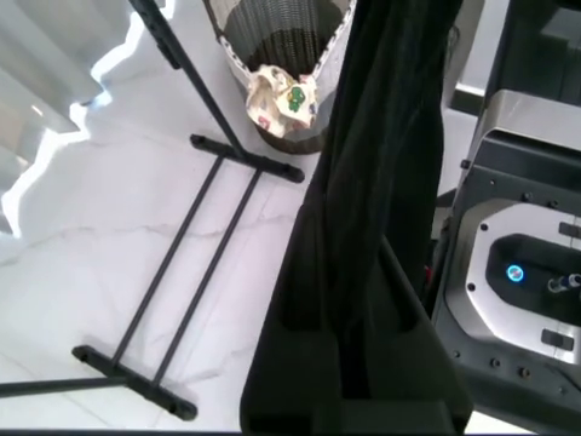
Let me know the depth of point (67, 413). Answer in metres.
1.07 m
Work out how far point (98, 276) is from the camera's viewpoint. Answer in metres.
1.21 m
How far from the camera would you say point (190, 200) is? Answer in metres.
1.24 m
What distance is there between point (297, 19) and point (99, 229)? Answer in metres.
0.90 m
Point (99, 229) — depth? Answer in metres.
1.26 m
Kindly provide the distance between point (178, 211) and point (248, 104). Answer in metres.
0.57 m
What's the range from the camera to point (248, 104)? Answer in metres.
0.78 m
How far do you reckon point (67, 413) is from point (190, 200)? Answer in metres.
0.68 m
